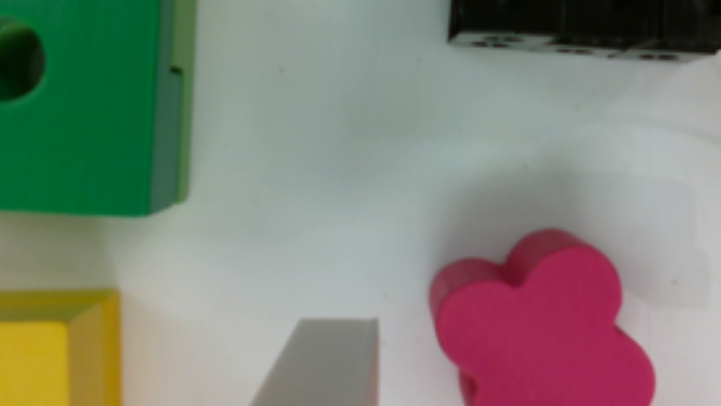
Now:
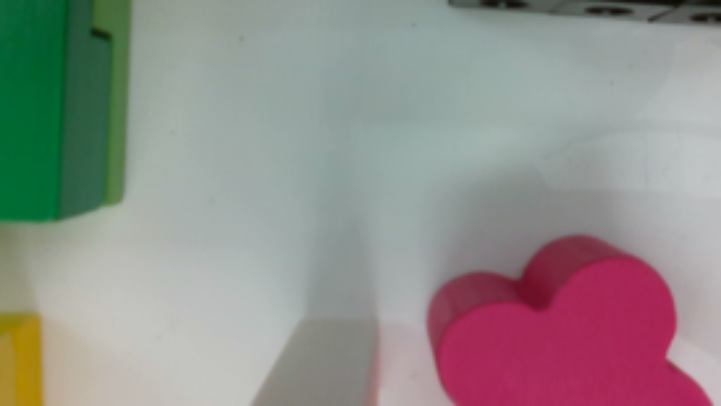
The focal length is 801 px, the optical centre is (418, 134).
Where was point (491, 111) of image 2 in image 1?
[481, 129]
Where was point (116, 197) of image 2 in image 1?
[183, 197]
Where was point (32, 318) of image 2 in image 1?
[114, 292]
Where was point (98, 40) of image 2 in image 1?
[174, 75]
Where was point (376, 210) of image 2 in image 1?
[388, 208]
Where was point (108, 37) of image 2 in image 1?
[181, 72]
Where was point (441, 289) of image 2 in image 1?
[440, 271]
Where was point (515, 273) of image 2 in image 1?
[500, 259]
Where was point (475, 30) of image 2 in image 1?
[469, 64]
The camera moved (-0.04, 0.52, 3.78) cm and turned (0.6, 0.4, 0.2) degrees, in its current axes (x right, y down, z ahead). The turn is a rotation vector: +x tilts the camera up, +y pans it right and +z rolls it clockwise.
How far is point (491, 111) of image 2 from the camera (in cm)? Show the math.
Same point in image 1: (481, 129)
Lens distortion: small
With the camera's turn undone = (481, 129) rotated by (-0.6, -0.4, -0.2) degrees = (475, 137)
Parallax in y = 137 − 111 = 26 px
Pixels from centre = 137 − 134 = 3 px
Depth = (focal length × move down − pixels from centre × move ahead) / parallax = (801 × 0.52 − 3 × 3.78) / 26 = (416.52 − 11.34) / 26 = 405.18 / 26 = 15.6 cm
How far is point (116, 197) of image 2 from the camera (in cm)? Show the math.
Same point in image 1: (183, 197)
Lens distortion: small
With the camera's turn undone = (183, 197) rotated by (-0.6, -0.4, -0.2) degrees = (177, 206)
Parallax in x = 177 − 116 = 61 px
Pixels from centre = 177 − 418 = -241 px
Depth = (focal length × move right − pixels from centre × move ahead) / parallax = (801 × (-0.04) − (-241) × 3.78) / 61 = (-32.04 − (-910.98)) / 61 = 878.94 / 61 = 14.4 cm
